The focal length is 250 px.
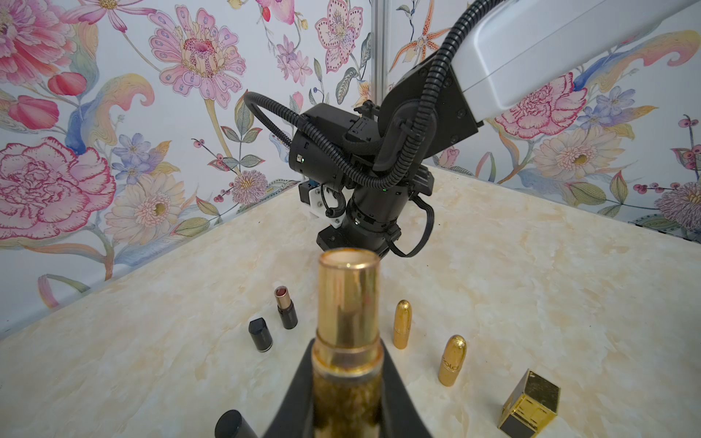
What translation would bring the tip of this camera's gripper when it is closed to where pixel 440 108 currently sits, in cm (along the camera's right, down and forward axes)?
(6.3, -11.7, 7.2)

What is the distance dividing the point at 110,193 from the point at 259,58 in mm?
359

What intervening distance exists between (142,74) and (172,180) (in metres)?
0.169

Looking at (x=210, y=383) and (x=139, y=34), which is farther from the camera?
(x=139, y=34)

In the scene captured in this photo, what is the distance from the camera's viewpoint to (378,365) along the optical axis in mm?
72

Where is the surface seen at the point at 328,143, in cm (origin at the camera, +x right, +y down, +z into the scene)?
(-1.6, -5.8, 21.8)

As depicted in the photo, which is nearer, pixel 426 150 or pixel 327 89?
pixel 426 150

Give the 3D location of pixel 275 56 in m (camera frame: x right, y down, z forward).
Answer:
(-0.154, -0.317, 0.532)

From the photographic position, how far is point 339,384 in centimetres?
6.7

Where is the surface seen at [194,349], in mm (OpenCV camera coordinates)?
(-198, 167, 319)

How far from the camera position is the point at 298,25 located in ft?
1.786

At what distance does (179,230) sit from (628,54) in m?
0.887

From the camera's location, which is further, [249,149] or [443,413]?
[249,149]

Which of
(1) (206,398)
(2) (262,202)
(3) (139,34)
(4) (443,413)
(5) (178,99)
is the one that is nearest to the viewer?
(4) (443,413)

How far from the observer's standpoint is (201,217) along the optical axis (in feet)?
1.750

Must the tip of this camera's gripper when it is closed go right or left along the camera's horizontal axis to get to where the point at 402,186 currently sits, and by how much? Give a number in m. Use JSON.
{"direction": "right", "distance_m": 0.048}

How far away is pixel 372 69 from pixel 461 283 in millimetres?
645

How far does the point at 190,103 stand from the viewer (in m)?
0.449

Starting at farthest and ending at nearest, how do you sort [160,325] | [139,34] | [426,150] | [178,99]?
[178,99]
[139,34]
[160,325]
[426,150]

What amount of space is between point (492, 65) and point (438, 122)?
4.1 centimetres

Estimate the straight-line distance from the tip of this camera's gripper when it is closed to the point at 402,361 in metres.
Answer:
0.237

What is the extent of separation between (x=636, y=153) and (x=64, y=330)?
3.264ft

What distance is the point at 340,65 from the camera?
2.176 feet

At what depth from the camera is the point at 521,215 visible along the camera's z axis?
1.616 ft

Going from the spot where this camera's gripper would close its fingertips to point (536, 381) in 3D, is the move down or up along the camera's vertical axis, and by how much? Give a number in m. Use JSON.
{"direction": "down", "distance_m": 0.080}

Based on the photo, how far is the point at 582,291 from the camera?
353mm

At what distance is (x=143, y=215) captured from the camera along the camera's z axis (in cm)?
45.6
